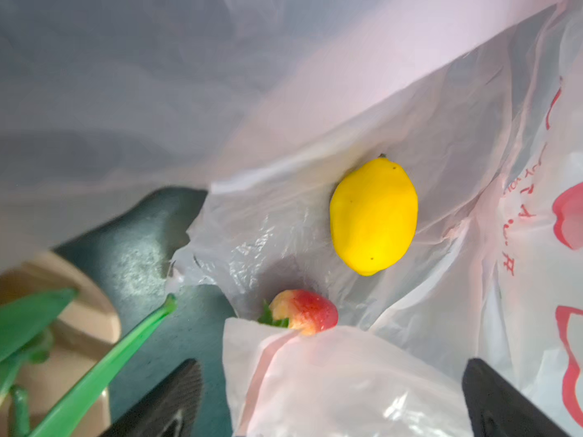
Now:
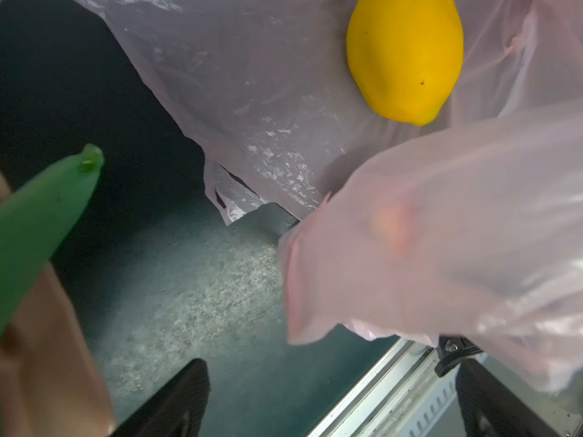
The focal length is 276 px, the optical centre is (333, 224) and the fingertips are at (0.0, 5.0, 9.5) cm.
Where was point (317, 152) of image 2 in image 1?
[278, 256]
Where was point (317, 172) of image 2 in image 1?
[265, 266]
